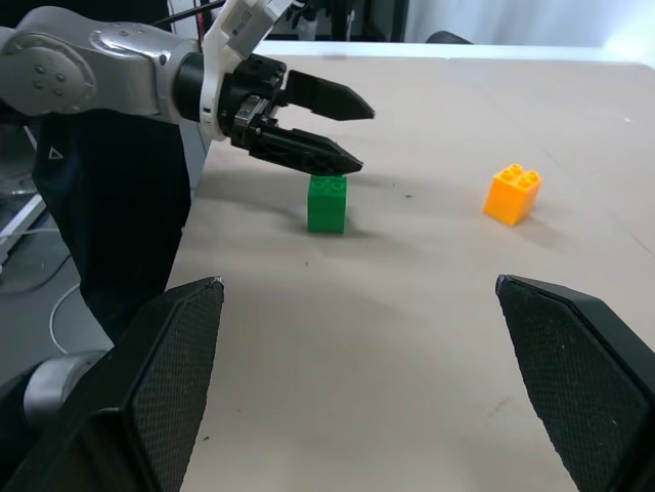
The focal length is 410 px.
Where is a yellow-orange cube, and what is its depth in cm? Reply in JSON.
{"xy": [513, 196], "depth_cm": 33.5}
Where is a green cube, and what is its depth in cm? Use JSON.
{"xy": [325, 204], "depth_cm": 31.7}
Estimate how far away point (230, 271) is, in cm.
29.6
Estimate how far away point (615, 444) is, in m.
0.063
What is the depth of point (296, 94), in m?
0.340
